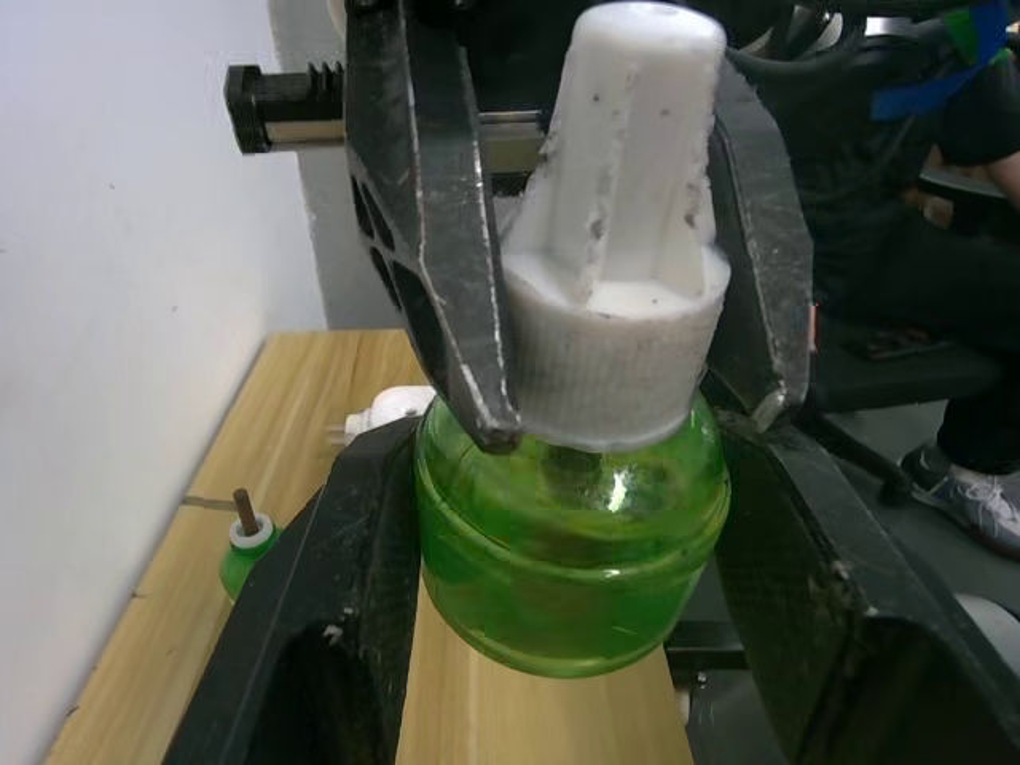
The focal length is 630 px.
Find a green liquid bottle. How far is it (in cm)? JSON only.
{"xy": [564, 557], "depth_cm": 6.6}
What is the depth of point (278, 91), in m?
0.105
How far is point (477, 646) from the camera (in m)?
0.081
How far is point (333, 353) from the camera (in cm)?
53.5
